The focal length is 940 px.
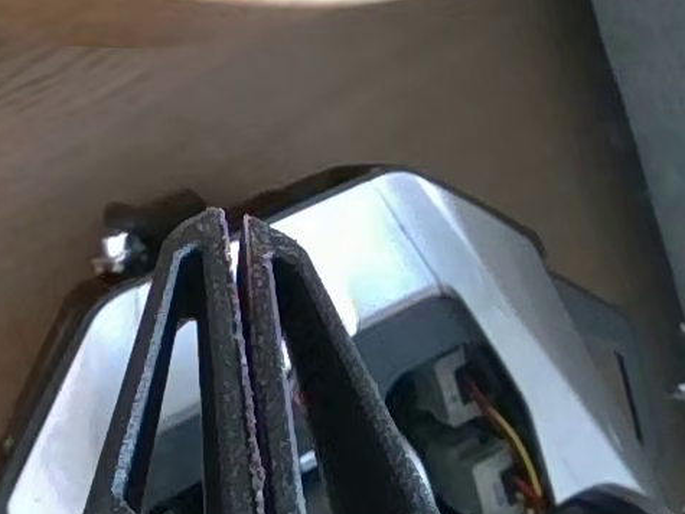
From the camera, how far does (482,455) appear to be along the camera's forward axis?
0.817 m

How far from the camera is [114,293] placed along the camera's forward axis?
58.2 cm

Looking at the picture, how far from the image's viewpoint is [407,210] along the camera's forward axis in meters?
0.684

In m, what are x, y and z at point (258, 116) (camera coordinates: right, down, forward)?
(-0.082, -0.129, 0.867)

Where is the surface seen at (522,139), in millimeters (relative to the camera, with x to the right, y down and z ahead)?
(176, -120, 1019)

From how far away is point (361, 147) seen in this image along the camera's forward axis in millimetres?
925

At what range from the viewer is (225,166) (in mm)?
856

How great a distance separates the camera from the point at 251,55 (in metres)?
0.855

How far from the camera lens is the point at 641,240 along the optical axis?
110.7 cm

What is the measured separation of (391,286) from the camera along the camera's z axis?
2.253ft

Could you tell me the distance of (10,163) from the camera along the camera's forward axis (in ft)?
2.479

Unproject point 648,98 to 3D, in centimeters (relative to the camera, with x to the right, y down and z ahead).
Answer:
(25.5, -13.5, 87.6)

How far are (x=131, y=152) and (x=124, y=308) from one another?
0.264m
